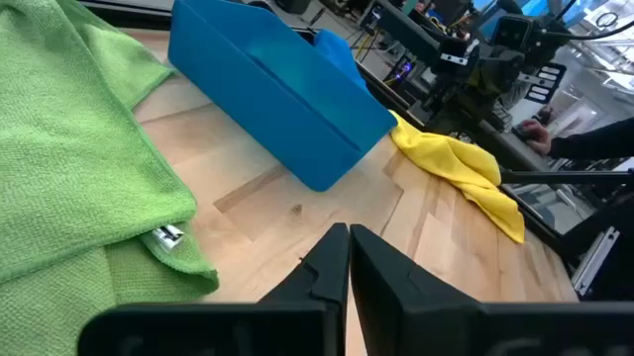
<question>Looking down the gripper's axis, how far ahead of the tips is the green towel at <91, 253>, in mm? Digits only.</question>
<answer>26</answer>
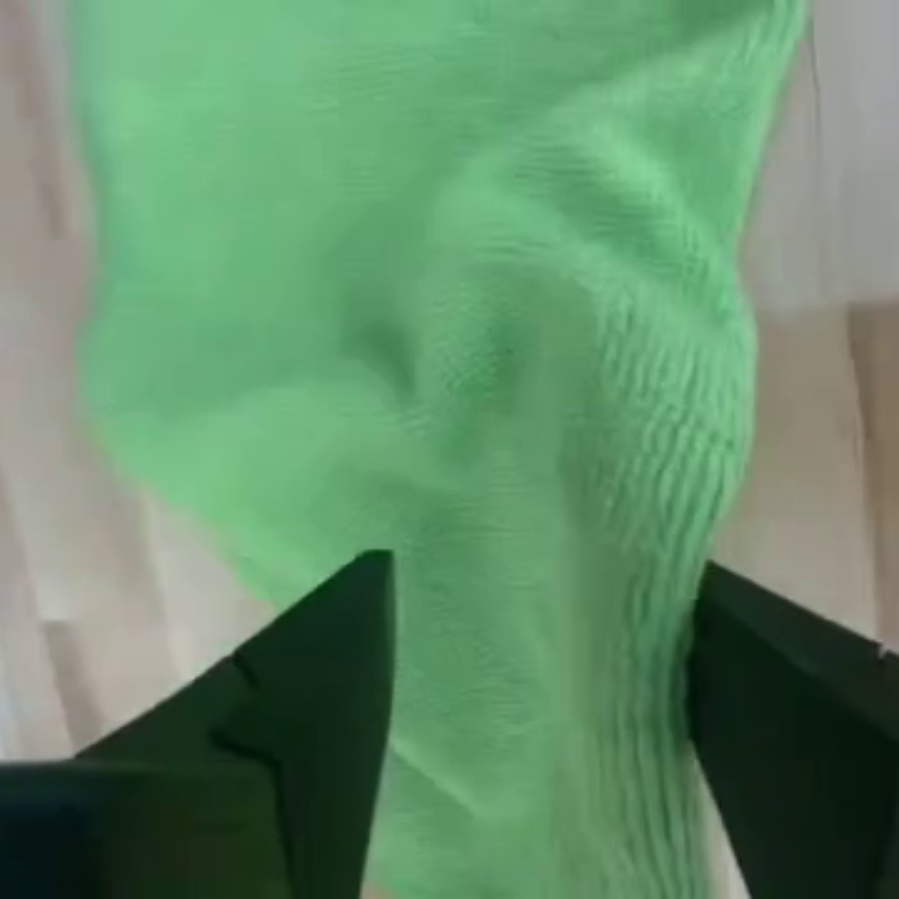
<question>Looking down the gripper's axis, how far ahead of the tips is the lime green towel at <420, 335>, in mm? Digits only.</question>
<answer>61</answer>
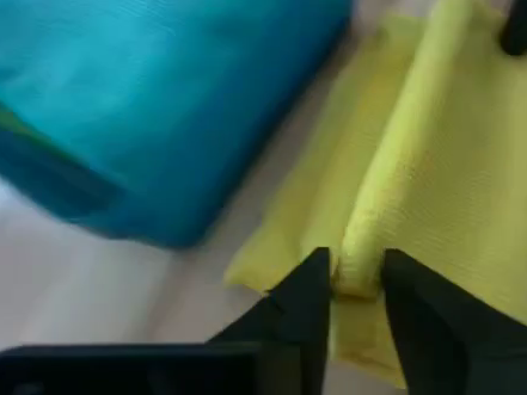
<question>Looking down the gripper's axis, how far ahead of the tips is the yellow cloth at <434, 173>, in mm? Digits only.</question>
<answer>33</answer>
